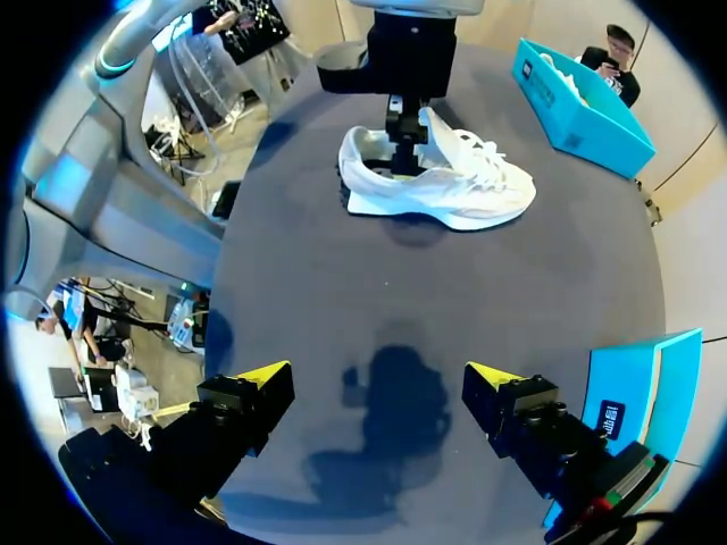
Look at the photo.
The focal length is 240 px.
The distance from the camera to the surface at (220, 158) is 1514 mm.
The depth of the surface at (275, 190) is 381 mm.
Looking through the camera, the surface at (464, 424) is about 265 mm away.
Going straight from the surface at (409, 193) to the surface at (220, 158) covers 2073 mm.
